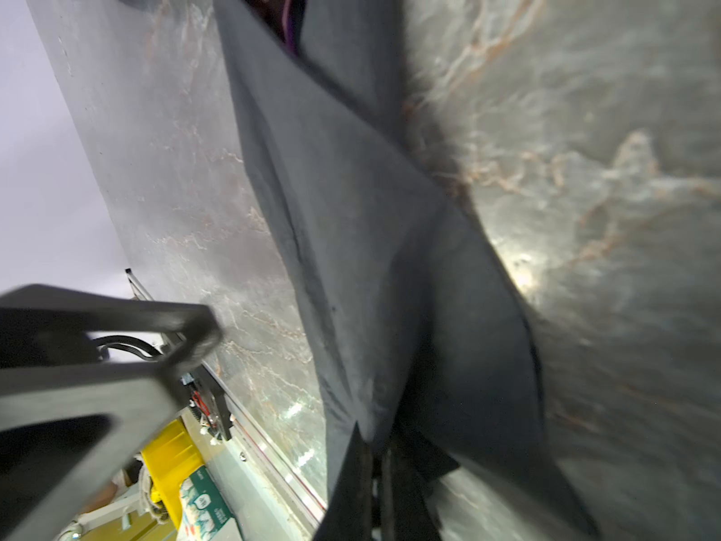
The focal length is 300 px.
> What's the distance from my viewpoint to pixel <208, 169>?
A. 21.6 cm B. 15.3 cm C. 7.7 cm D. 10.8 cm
B
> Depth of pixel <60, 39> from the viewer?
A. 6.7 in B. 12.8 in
B
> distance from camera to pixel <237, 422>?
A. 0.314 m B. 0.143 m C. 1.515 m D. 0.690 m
A
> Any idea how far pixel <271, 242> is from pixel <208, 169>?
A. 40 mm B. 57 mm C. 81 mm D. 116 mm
B
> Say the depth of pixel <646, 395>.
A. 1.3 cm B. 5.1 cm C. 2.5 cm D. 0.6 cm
B
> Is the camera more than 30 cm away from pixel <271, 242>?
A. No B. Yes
A
